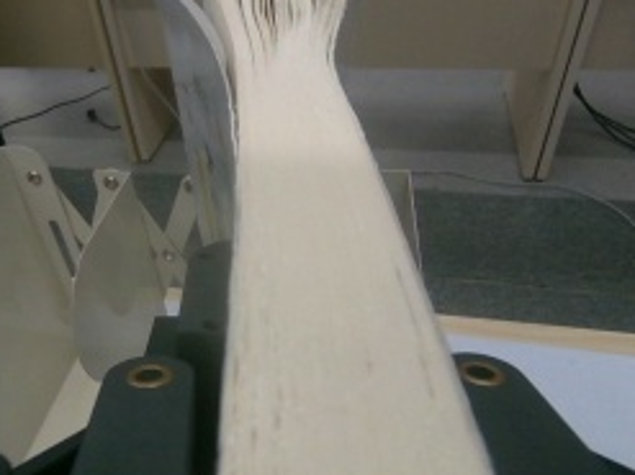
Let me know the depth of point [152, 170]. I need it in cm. 173 centimeters
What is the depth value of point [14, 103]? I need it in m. 2.10 meters
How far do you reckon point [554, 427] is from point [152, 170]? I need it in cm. 177 centimeters
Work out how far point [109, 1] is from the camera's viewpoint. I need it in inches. 56 inches
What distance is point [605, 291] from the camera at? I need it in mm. 1362 millimeters
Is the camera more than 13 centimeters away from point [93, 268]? yes
